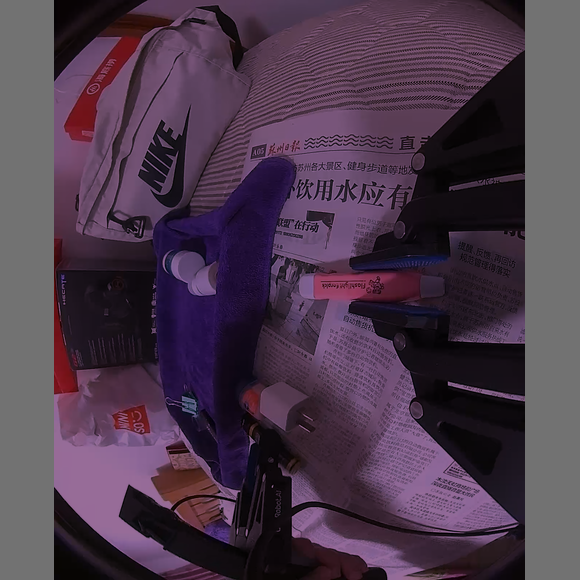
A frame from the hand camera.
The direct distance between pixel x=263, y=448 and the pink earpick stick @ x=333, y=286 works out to 0.149 m.
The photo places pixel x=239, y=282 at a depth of 0.162 m.
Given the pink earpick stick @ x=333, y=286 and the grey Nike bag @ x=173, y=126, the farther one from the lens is the grey Nike bag.
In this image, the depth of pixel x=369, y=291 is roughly 0.110 m.
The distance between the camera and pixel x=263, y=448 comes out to 0.151 m.
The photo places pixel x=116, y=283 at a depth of 0.309 m.
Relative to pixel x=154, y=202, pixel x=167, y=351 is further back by 0.066 m.
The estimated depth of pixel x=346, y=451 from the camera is 0.127 m.
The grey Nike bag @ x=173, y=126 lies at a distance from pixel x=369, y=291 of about 0.285 m.
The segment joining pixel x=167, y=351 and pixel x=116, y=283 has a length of 0.166 m.
